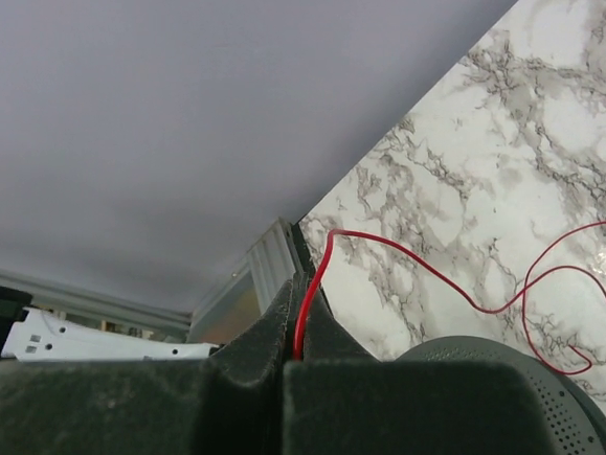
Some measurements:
Q1. Give the depth of the point at (x=586, y=415) relative to the camera. A rough figure will do. Write numbers in words.
A1. twenty-six centimetres

Q2. Give the depth of the point at (x=404, y=41) relative to the camera. A rough figure will do. Write numbers in words.
A2. fifty-five centimetres

Q3. Give the depth of the point at (x=113, y=47) relative to the camera. A rough figure will do. Write numbers in words.
A3. forty-eight centimetres

Q4. Give the depth of the point at (x=36, y=256) relative to the camera. A rough figure will do. Write numbers in words.
A4. sixty-four centimetres

Q5. Give the depth of the point at (x=485, y=310) relative to the camera. A rough figure will do. Write numbers in words.
A5. forty centimetres

Q6. Give the depth of the point at (x=474, y=207) relative to the camera. A rough figure will do. Write numbers in words.
A6. forty-five centimetres

